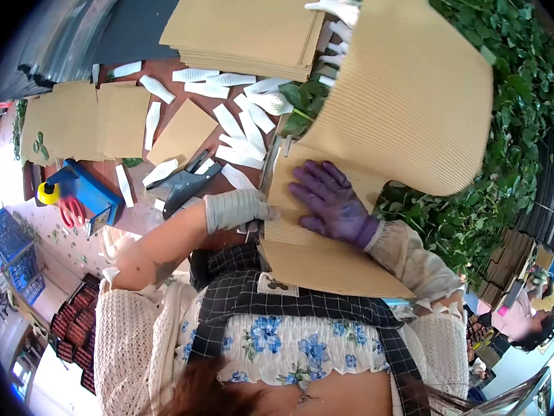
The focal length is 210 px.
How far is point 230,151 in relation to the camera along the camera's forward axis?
0.356 meters

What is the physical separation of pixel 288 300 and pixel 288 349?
5.0 centimetres

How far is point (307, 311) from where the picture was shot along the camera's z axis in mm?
183

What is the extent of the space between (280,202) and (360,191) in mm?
156

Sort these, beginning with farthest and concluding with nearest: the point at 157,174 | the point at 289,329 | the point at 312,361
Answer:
the point at 157,174 > the point at 289,329 > the point at 312,361

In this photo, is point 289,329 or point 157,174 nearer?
point 289,329

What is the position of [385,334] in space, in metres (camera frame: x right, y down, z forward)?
(0.116, 0.138, 0.179)

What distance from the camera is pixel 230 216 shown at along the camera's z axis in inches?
11.87

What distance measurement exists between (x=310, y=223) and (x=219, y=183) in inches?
7.31

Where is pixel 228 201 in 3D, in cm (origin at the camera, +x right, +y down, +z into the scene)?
(-6.9, -0.9, 29.8)

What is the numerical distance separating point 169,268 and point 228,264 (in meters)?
0.100

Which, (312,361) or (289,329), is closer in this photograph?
(312,361)

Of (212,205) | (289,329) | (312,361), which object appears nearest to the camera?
(312,361)

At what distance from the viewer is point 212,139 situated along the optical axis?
0.367m

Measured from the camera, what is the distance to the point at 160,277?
260 mm

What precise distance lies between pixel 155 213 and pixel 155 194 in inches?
1.58

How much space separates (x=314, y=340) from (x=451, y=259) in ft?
1.402

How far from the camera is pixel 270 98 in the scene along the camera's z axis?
1.020ft

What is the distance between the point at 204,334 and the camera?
0.162m

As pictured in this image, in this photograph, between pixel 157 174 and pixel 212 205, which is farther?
pixel 157 174

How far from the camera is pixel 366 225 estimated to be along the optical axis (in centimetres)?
33.8

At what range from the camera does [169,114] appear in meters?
0.339

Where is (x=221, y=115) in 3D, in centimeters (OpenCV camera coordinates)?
(-10.0, -16.2, 34.2)
